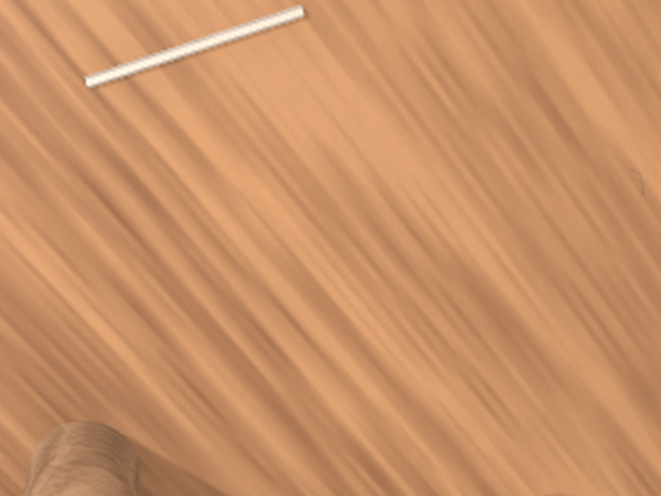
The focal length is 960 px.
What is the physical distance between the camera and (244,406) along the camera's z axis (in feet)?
0.891

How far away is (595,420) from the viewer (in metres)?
0.292

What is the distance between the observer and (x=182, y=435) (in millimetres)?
271

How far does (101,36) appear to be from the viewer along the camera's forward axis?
23.5 cm

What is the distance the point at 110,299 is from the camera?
0.255 meters

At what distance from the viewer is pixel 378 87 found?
25.1 cm

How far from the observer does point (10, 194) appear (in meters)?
0.242
